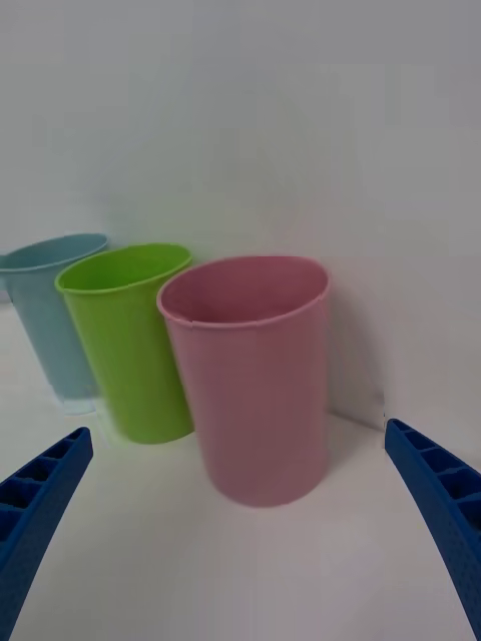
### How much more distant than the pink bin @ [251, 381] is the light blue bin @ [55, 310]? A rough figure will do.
8 inches

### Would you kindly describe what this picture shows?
A light blue, a lime green and a pink cup-like container stand in a row on a white surface by a white wall, with dark blue gripper fingers at the lower edges.

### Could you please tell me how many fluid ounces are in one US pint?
16 US fluid ounces

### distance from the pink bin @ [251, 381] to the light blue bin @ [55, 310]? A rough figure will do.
13 inches

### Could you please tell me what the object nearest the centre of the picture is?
A pink cup or bin

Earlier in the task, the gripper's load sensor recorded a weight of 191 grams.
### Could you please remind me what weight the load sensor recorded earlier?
The load sensor recorded a weight of 191 grams.

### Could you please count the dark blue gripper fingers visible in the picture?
There are two dark blue gripper fingers.

